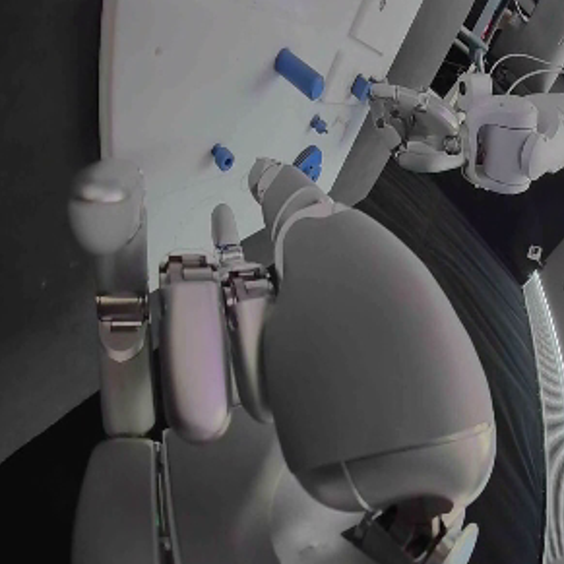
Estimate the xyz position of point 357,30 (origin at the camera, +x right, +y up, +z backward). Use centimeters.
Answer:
(7.4, 19.8, -20.1)

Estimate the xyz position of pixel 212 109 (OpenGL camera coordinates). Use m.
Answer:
(-0.045, 0.087, -0.148)

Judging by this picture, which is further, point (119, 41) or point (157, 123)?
point (157, 123)

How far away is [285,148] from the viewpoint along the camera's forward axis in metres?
0.266

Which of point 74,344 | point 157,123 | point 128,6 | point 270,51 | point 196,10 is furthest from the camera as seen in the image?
point 74,344

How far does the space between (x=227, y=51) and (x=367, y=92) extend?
215 mm

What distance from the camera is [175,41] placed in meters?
0.100

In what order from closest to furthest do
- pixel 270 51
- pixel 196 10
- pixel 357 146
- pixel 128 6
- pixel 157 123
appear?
pixel 128 6 → pixel 196 10 → pixel 157 123 → pixel 270 51 → pixel 357 146

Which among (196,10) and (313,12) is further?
(313,12)

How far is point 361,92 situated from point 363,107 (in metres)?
0.093

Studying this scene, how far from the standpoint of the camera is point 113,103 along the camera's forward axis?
0.098m

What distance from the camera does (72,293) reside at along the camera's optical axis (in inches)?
6.74

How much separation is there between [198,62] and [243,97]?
47mm

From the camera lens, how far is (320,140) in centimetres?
31.4

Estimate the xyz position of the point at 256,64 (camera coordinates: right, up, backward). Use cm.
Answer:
(-1.8, 11.5, -14.8)

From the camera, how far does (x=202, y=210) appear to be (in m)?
0.228

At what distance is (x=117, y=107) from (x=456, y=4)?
25.37 inches

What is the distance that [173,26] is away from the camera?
9.4cm

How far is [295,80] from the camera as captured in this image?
154 millimetres

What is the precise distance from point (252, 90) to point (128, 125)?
0.291ft

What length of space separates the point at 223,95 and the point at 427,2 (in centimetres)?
39.0

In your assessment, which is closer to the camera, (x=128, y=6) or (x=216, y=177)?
(x=128, y=6)

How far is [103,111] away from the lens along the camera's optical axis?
105 mm
